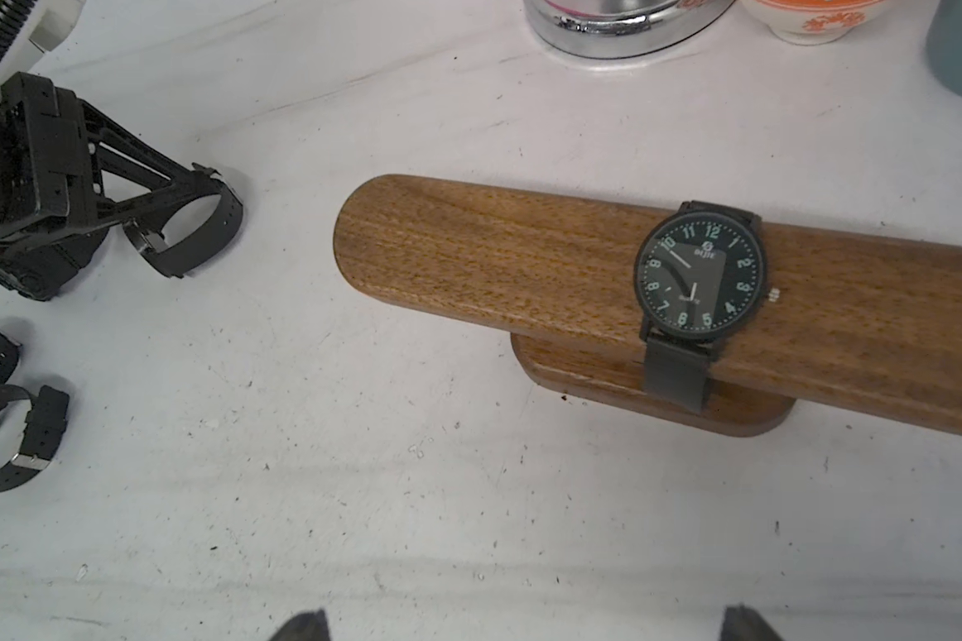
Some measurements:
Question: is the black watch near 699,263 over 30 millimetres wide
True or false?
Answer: true

